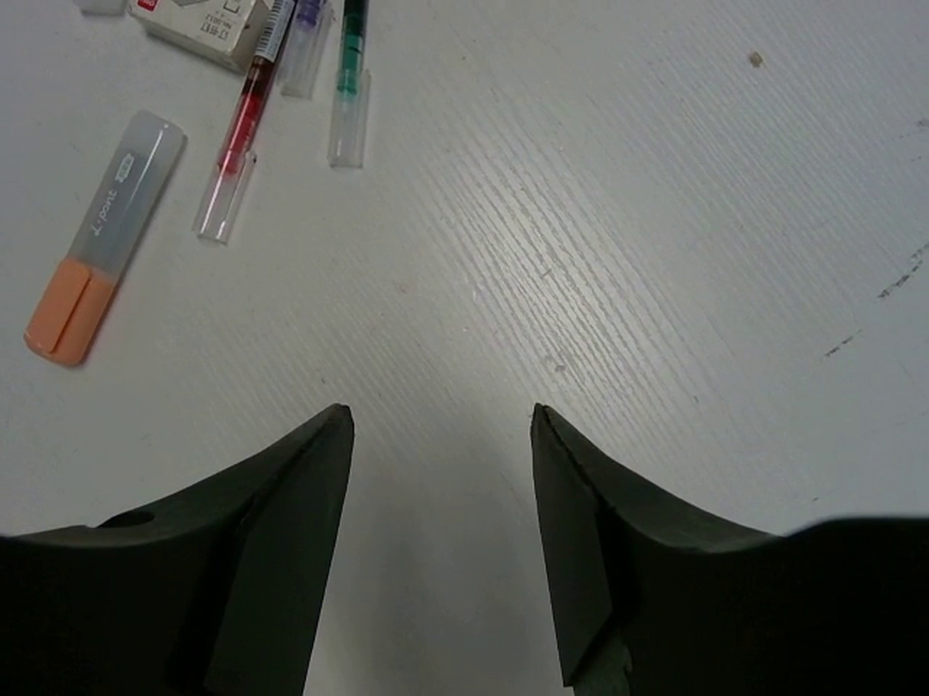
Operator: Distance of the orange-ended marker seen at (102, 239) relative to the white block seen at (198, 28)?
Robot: That's roughly 102 mm.
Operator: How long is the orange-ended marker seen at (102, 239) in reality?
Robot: 117 mm, roughly.
